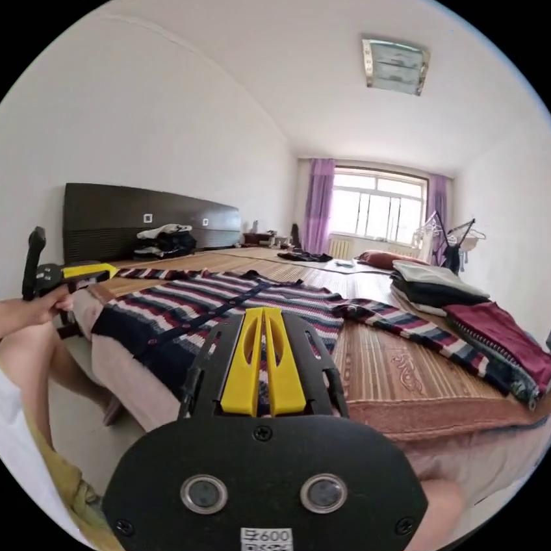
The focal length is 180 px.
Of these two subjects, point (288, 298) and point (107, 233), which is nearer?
point (288, 298)

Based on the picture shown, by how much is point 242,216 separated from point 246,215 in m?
0.123

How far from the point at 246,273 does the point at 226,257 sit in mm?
562

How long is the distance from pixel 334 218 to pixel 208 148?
331.3cm

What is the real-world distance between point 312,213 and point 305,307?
13.512 ft

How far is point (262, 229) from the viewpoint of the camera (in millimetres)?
3302

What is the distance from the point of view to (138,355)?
0.859 ft

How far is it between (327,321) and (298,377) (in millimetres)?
414

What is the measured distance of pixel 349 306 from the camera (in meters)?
0.499

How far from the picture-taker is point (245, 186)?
262.5cm

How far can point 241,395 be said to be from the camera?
2.30 inches

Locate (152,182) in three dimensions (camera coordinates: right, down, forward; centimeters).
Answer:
(-111.2, -87.4, 133.2)

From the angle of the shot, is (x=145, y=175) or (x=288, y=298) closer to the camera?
(x=288, y=298)

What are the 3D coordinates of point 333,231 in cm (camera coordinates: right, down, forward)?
(141.8, -107.8, 429.8)

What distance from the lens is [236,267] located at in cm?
105.1

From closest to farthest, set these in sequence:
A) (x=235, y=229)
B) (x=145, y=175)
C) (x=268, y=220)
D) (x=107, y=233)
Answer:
(x=107, y=233) < (x=145, y=175) < (x=235, y=229) < (x=268, y=220)

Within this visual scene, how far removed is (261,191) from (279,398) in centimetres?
335.0

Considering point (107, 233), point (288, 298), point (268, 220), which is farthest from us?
point (268, 220)

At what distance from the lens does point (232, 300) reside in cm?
54.9

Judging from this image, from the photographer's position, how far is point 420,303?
0.535m

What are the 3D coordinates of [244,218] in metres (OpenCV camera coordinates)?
(-0.478, -0.892, 2.769)

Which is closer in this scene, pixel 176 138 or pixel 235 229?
pixel 176 138

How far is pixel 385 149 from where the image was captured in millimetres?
2867
